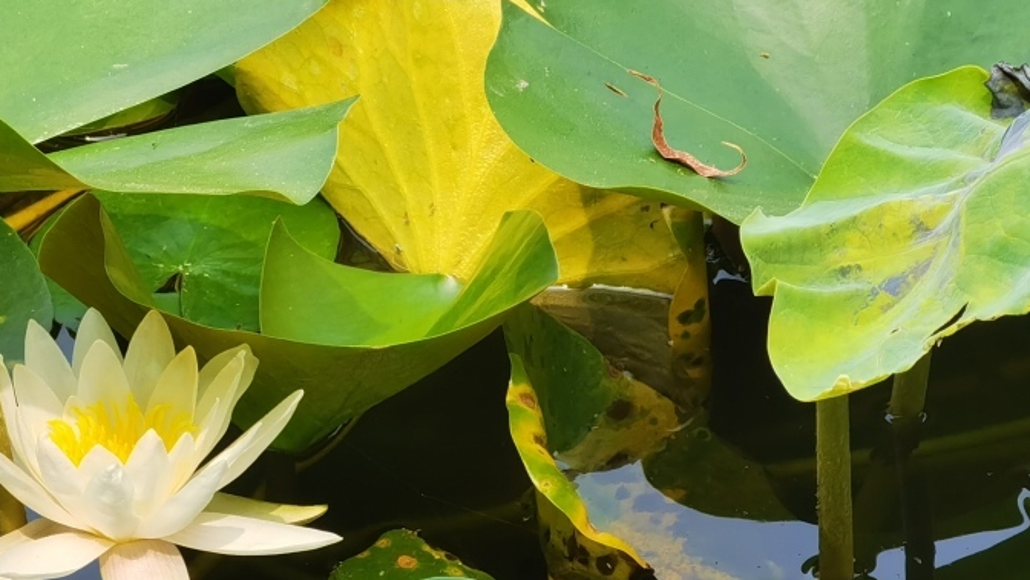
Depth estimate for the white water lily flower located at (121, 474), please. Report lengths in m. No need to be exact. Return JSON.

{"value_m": 0.57}

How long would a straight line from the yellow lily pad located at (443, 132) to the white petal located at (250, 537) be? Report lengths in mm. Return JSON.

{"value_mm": 196}

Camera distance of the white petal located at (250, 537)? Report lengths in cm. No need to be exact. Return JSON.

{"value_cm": 60}

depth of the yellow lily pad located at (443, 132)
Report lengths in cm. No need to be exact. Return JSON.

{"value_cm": 73}

